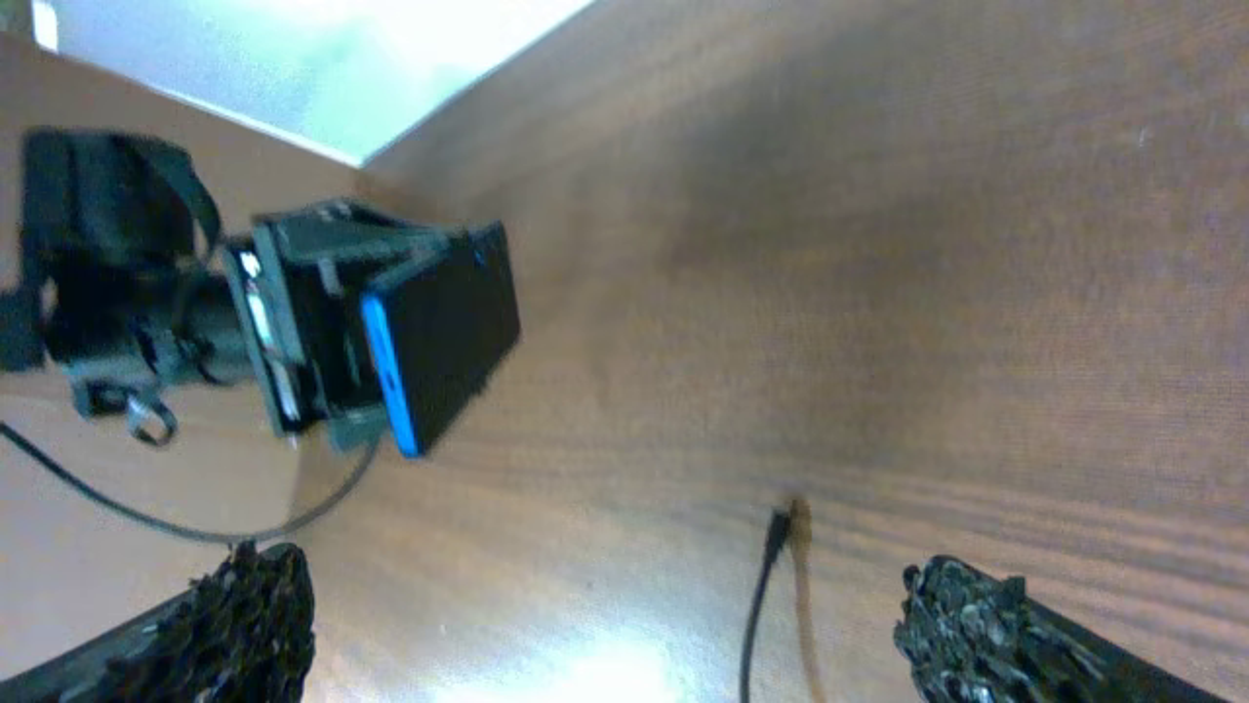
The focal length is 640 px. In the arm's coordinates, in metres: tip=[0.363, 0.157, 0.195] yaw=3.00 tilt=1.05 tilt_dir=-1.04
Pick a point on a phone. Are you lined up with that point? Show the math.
Phone: pixel (440, 313)
Going straight down, the gripper lands at: (1036, 571)
Error right in the image ~ -0.172 m
Error up in the image ~ 0.106 m
Image right, in the arm's axes = (cos(yaw), sin(yaw)) = (cos(3.00), sin(3.00)) = (-0.990, 0.141)
Image up, in the arm's axes = (-sin(yaw), cos(yaw)) = (-0.141, -0.990)
Move = error right * image right + error up * image up = -0.172 * (-0.990, 0.141) + 0.106 * (-0.141, -0.990) = (0.155, -0.129) m
Target = tip + move = (0.363, 0.157) + (0.155, -0.129) = (0.518, 0.028) m
Distance to move = sqrt(0.155**2 + (-0.129)**2) = 0.202 m
Lined up (within 0.02 m)? 0.202 >= 0.02, so no
